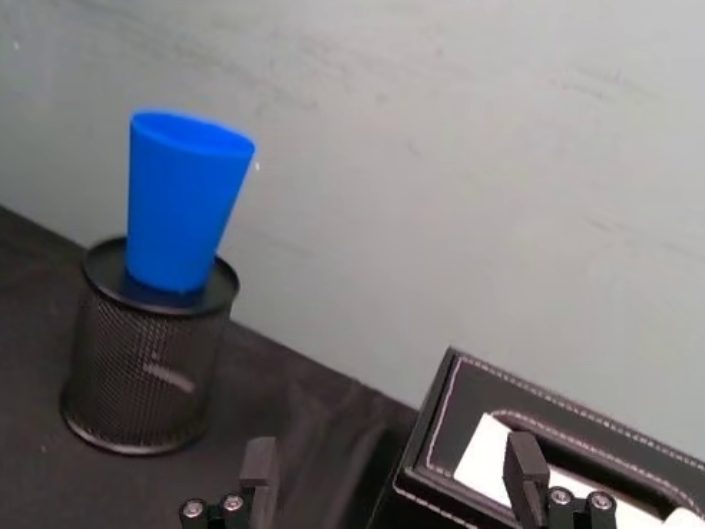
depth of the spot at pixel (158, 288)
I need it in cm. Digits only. 29.6
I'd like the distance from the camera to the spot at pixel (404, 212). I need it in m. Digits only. 0.712
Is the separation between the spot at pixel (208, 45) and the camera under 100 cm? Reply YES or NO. YES
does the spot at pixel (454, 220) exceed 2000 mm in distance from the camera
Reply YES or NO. NO
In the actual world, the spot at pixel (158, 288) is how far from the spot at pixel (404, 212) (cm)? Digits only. 45.5
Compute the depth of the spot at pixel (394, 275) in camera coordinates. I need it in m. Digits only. 0.742
